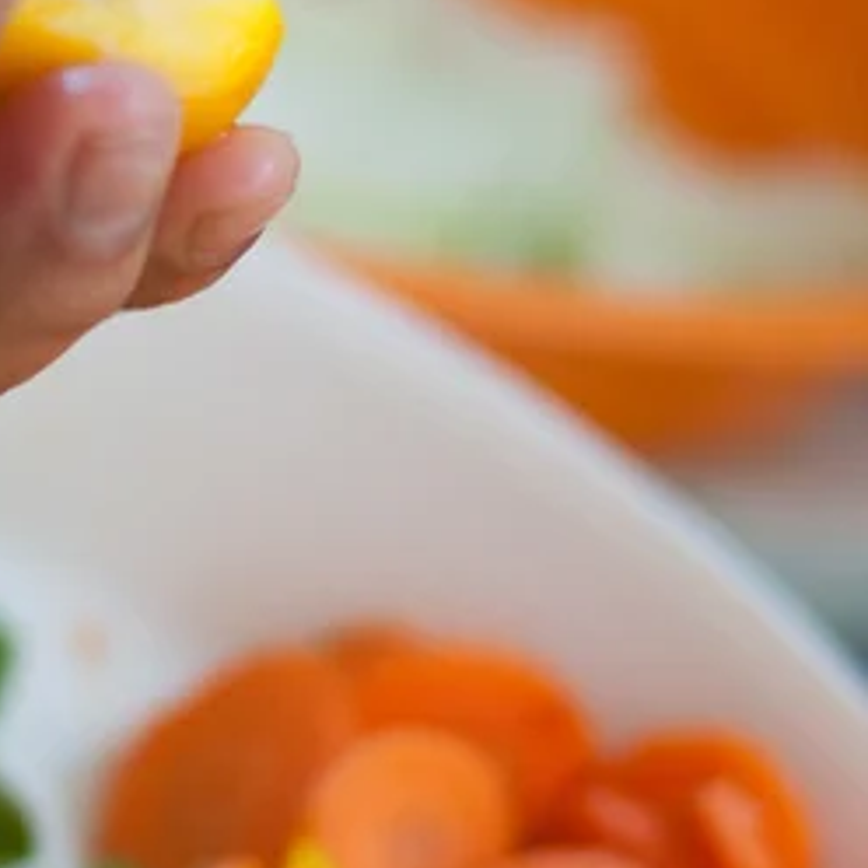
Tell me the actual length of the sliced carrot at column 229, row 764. From one end to the other, the sliced carrot at column 229, row 764 is roughly 4.6 centimeters.
